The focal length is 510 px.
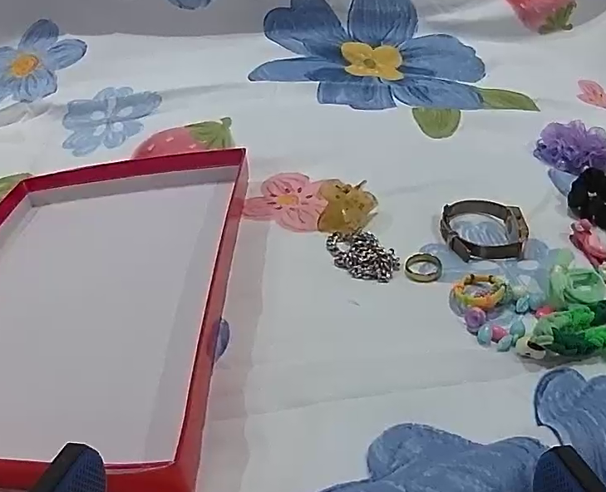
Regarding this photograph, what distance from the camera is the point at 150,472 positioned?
173mm

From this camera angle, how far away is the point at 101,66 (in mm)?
557

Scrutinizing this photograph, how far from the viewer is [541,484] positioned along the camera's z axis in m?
0.098

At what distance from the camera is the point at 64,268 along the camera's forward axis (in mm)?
337

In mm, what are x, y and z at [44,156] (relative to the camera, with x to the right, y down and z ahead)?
(-267, -98, 480)

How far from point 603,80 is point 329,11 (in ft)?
1.277

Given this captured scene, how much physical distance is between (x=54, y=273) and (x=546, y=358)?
0.320m

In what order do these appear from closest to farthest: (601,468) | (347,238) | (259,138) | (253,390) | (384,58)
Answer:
(601,468) → (253,390) → (347,238) → (259,138) → (384,58)

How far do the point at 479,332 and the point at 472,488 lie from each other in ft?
0.398

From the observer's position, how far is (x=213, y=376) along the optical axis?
24.6 cm

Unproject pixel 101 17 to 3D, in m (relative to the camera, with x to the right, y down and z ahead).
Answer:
(-0.250, -0.290, 0.563)

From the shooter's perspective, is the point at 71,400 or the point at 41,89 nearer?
the point at 71,400

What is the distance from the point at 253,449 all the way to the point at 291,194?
0.224m

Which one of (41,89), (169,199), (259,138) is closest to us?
(169,199)

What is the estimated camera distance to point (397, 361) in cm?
24.9

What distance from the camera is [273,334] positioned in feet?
0.889

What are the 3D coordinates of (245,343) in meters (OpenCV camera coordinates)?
(-0.030, 0.051, 0.265)

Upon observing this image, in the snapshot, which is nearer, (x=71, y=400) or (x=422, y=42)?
(x=71, y=400)

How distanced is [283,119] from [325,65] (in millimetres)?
152

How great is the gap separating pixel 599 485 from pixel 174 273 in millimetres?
281

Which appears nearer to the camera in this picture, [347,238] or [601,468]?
[601,468]

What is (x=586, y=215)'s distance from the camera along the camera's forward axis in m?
0.355

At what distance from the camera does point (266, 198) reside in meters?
0.394
